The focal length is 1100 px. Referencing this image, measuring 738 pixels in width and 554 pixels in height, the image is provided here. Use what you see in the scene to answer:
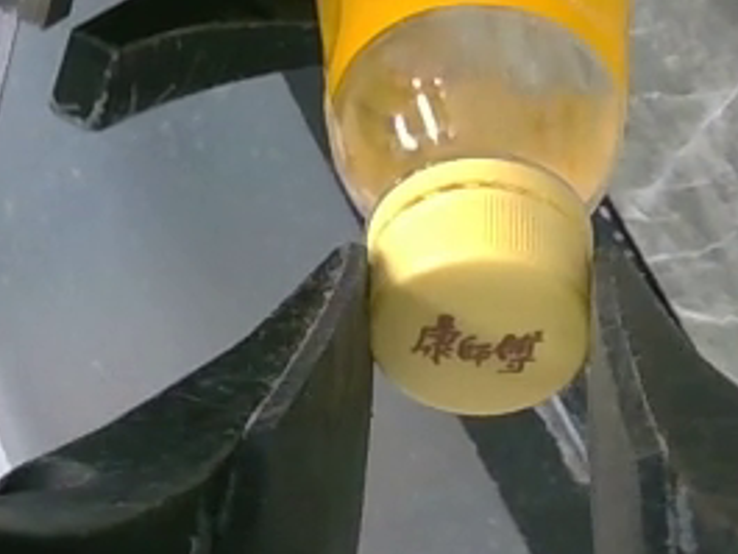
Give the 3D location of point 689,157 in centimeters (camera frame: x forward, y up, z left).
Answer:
(38.5, 4.3, -11.6)

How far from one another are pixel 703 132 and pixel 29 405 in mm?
506

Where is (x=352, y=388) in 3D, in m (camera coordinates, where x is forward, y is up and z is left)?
(0.097, -0.009, 0.001)

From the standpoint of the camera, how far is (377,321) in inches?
4.57

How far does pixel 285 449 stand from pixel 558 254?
0.06 meters

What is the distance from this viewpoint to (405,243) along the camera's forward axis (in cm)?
13.7

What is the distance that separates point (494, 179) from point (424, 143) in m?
0.03

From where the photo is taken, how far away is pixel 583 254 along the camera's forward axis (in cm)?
13.8

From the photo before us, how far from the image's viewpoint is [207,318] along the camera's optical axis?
1.950 ft

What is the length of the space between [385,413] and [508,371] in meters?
0.03

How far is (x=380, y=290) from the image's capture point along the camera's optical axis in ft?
0.41

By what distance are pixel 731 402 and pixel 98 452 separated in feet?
0.16

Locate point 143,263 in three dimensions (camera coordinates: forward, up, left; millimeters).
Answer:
(624, 10, 121)

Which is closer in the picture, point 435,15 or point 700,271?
point 435,15

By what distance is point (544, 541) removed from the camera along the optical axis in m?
0.47

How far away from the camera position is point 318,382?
3.90 inches

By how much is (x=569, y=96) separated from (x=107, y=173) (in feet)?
1.63

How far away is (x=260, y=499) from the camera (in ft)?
0.23

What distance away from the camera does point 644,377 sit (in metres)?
0.10
